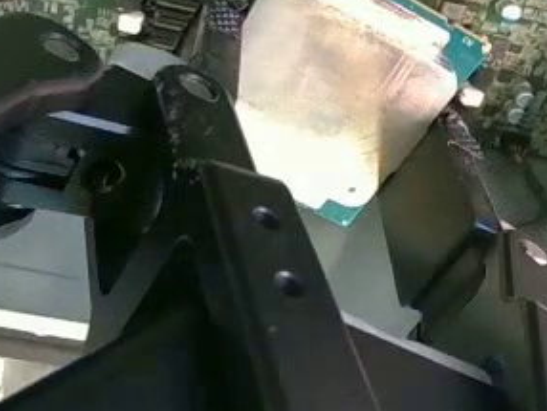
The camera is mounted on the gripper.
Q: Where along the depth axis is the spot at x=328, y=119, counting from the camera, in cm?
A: ~14.7 centimeters
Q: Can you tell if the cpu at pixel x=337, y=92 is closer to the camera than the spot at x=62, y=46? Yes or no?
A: no
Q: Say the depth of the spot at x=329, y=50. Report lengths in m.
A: ~0.137 meters
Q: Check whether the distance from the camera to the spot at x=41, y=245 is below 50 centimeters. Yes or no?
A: yes
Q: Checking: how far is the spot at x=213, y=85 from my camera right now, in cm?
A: ~11.5 centimeters
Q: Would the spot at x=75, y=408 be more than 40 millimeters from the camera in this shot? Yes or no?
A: yes
